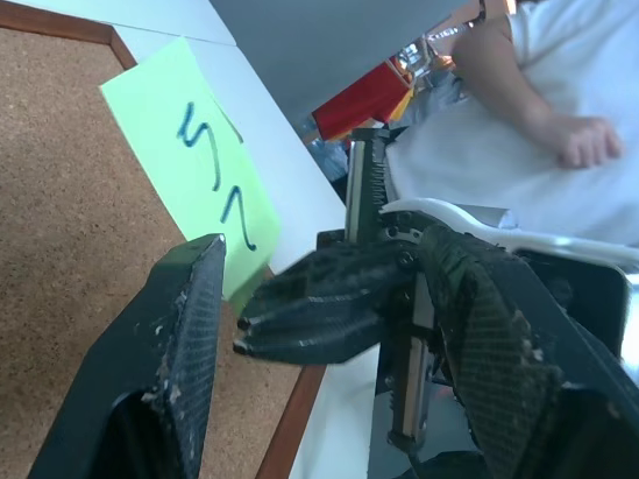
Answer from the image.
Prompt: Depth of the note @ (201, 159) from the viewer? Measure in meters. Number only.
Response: 0.13

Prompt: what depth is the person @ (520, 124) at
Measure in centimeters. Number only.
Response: 79

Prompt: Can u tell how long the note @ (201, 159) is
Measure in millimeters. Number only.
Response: 70

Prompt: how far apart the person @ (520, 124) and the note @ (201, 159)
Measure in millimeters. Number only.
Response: 795

